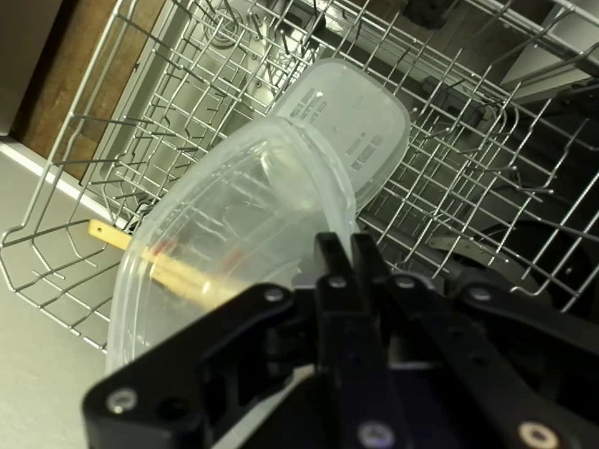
Note to self: check how much farther the wooden stick at 110,234 is from the camera than the greyer container at 355,113. 145 mm
Report the depth value at point 450,311. 111 mm
Guess how far point 505,421 is from the lens. 74 mm
